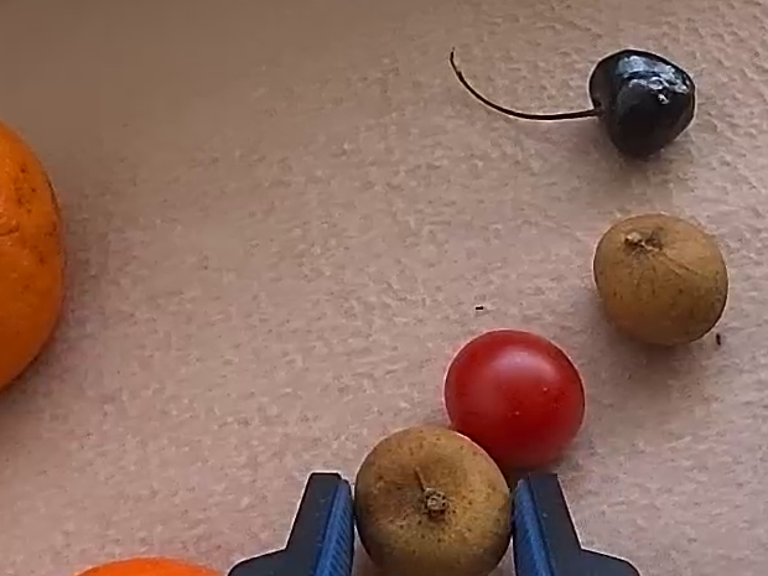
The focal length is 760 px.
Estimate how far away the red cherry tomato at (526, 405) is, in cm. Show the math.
Physical span ~ 2.6 cm
Edges: (462, 347), (570, 445)
Span in the image = sqrt((570 - 462)**2 + (445 - 347)**2) = 146 px
Depth = focal length * physical span / span in the image = 760 * 2.6 / 146 = 13.5 cm
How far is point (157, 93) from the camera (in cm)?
19.0
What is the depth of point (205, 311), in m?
0.159
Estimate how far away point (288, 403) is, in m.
0.147
